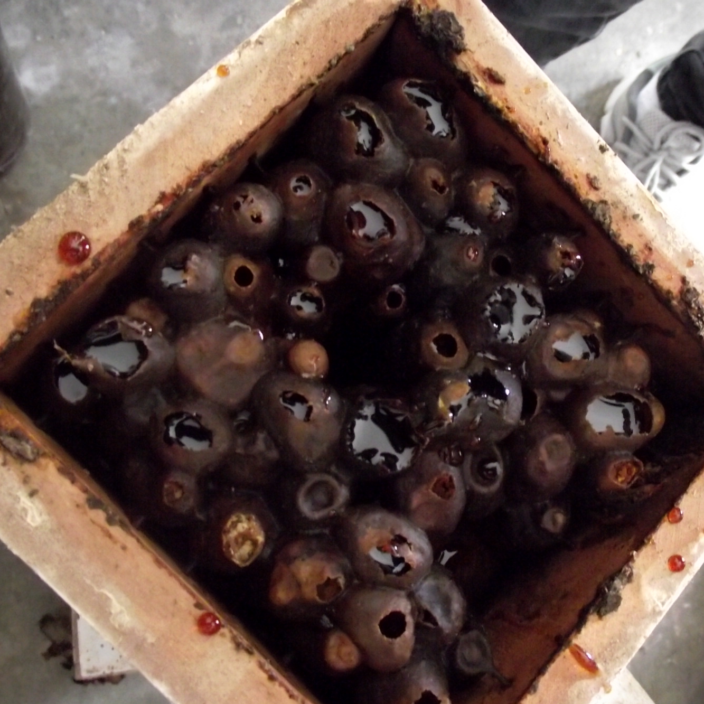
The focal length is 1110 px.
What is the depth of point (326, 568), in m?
0.740
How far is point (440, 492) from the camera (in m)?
0.761
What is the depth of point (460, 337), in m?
0.783
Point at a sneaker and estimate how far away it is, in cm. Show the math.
Position in the image: (650, 132)
Edges: (622, 80), (678, 181)
Size in pixels = sqrt((678 - 622)**2 + (181 - 80)**2) = 115 px
Physical size ~ 14.0 cm
Depth = focal length * physical size / size in pixels = 1110 * 14.0 / 115 = 135.1 cm
